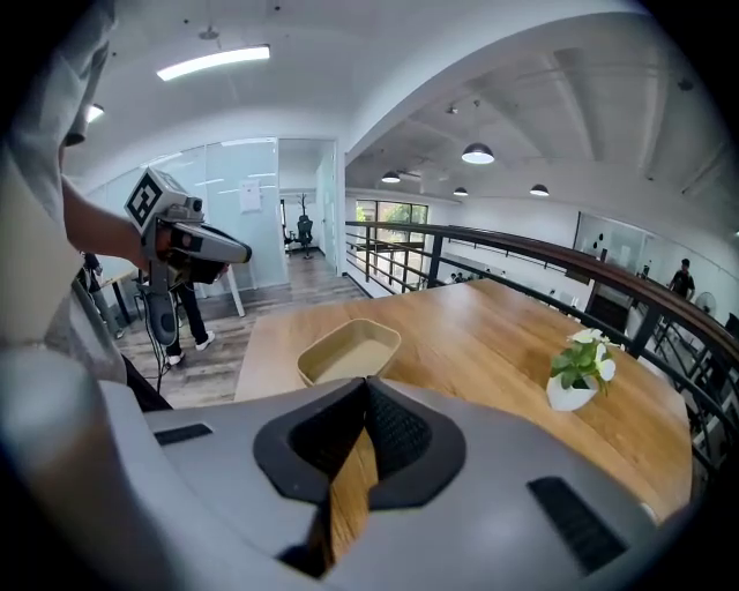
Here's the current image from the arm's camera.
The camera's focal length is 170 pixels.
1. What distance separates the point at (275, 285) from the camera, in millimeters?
That's 2719mm.
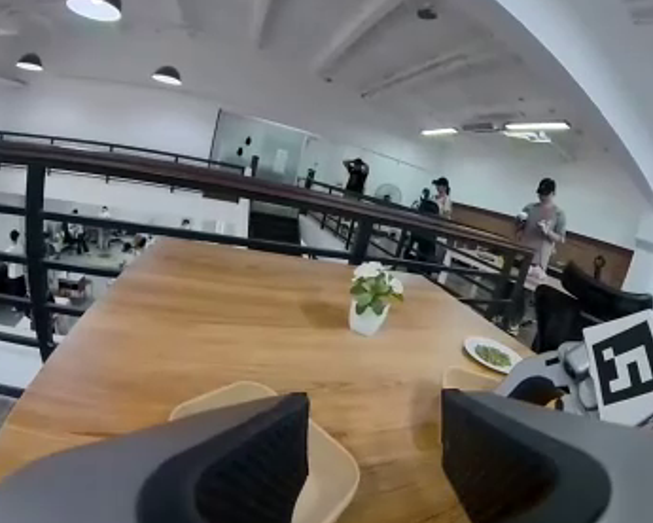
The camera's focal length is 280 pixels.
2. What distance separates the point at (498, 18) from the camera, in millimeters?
That's 1031mm.
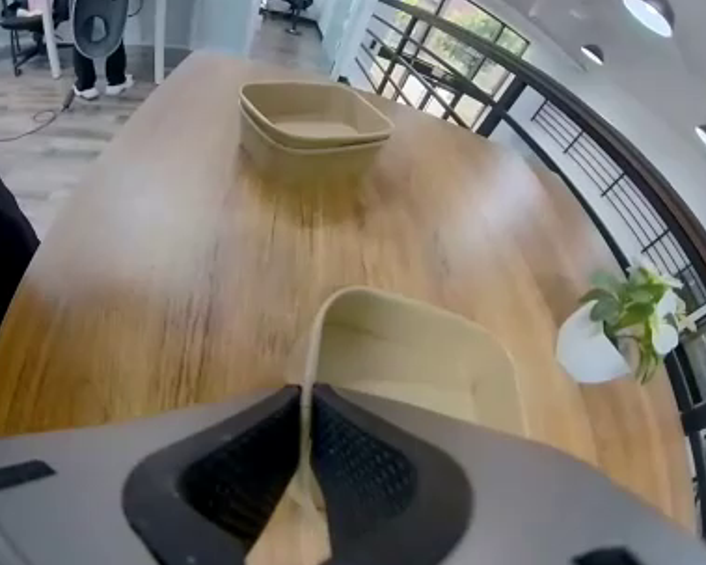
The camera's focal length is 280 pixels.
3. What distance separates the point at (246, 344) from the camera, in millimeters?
That's 177mm.
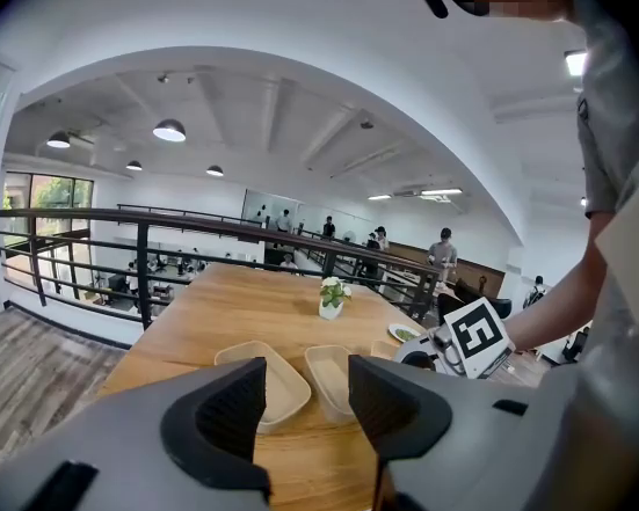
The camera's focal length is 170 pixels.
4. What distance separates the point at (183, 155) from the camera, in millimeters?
That's 4136mm.
